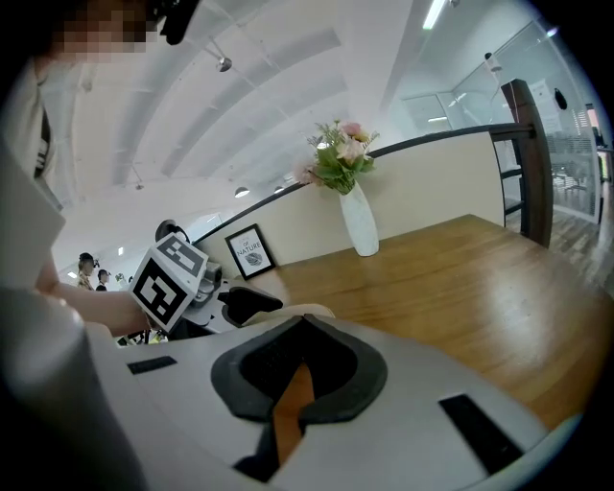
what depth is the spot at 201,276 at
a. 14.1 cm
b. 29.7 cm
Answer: a
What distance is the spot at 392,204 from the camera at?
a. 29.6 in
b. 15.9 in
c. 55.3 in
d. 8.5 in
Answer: b
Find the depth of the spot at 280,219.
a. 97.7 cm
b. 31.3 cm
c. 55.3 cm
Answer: c
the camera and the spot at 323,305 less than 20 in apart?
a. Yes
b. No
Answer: a
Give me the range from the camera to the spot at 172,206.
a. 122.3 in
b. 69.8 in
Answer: a
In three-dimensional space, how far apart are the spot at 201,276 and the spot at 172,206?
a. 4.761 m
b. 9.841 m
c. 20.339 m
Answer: a
